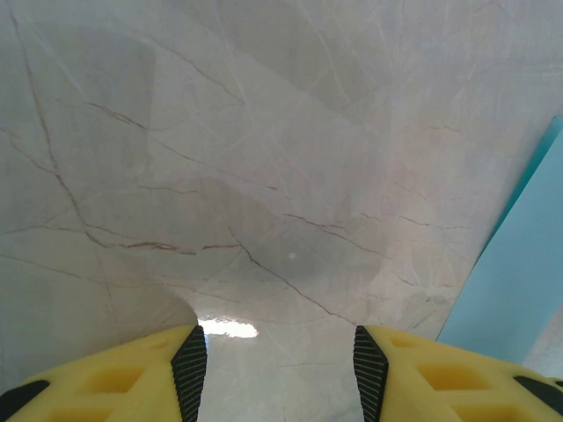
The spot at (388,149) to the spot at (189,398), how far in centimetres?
around 8.9 centimetres
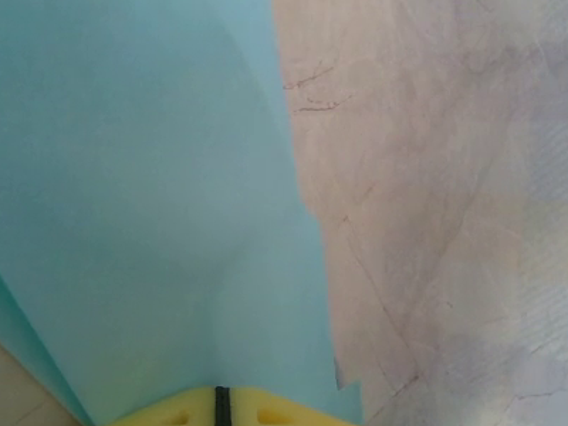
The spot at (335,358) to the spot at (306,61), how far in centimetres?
around 6.2 centimetres
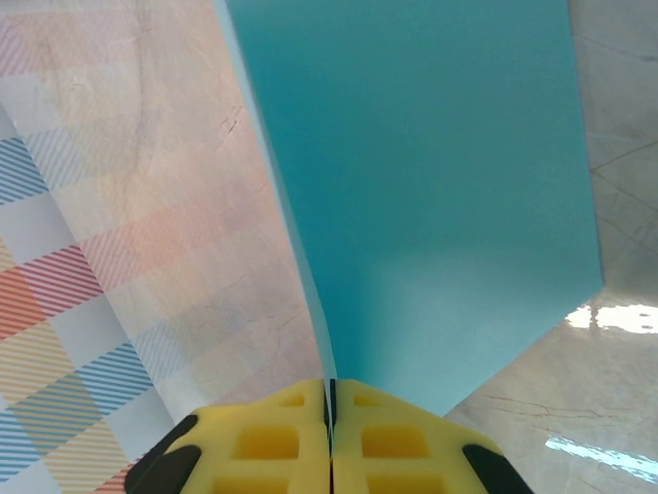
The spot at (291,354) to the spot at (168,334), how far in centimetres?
around 23.5 centimetres
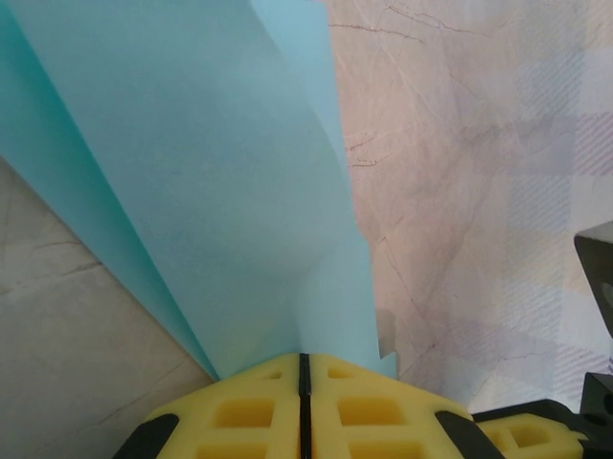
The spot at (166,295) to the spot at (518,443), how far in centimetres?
around 12.5 centimetres
